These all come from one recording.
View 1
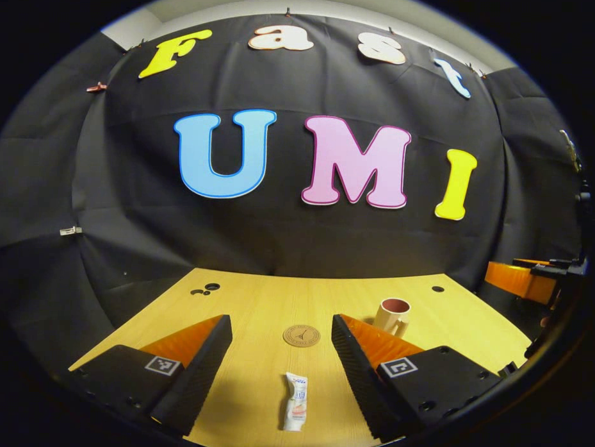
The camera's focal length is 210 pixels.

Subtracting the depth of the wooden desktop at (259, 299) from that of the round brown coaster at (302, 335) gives -142 mm.
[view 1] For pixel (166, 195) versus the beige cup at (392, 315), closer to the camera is the beige cup at (392, 315).
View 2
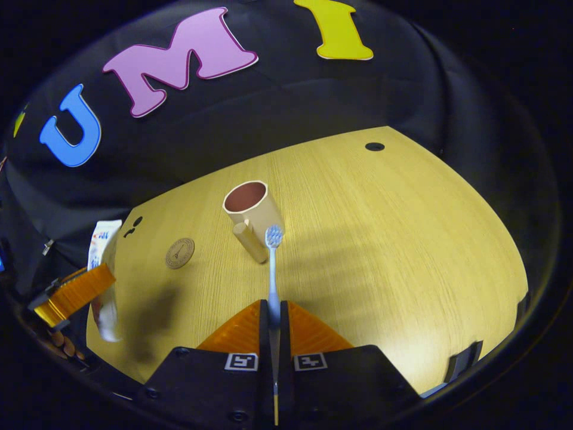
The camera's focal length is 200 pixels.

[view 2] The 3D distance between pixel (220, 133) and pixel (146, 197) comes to 434 mm.
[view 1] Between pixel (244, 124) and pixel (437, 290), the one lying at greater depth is pixel (437, 290).
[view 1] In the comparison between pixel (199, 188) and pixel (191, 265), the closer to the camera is pixel (199, 188).
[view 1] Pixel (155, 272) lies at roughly 606 mm from the camera.
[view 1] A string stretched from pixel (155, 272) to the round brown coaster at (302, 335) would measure 579 mm.
